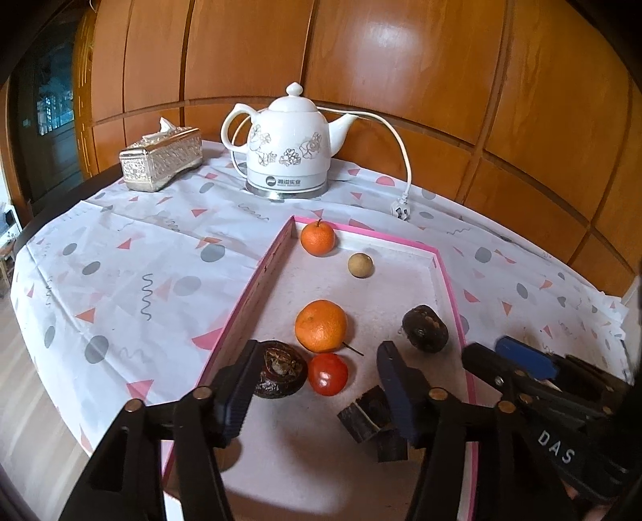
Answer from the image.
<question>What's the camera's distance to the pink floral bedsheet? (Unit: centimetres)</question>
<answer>I don't see the pink floral bedsheet anywhere in the frame.</answer>
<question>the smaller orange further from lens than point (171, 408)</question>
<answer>Yes.</answer>
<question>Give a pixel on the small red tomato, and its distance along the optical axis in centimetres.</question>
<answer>(328, 374), 15.4 centimetres</answer>
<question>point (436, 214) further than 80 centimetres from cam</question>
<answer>No.</answer>
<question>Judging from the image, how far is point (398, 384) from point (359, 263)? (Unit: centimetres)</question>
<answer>17.6 centimetres or so.</answer>
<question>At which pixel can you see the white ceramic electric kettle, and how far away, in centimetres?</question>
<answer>(287, 148), 33.1 centimetres</answer>
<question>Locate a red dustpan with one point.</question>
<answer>I don't see a red dustpan.</answer>
